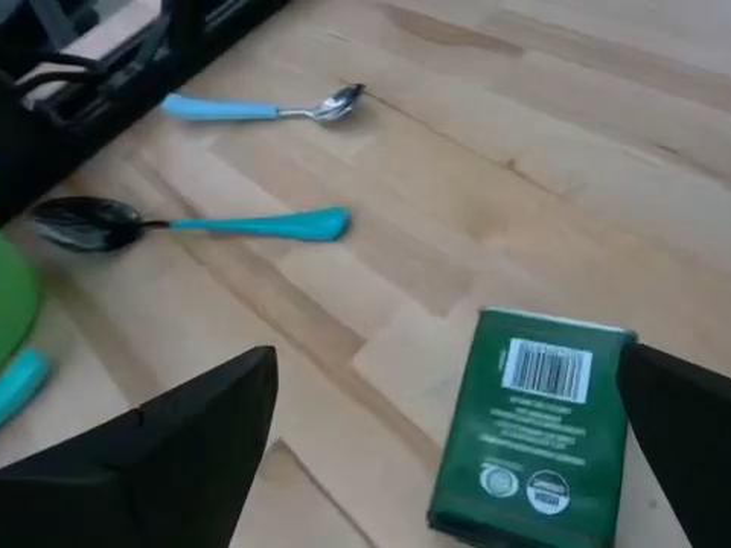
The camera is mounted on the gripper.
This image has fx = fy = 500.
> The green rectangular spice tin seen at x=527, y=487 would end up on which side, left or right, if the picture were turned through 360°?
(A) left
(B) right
(B)
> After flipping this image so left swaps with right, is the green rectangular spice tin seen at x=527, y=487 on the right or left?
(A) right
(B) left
(B)
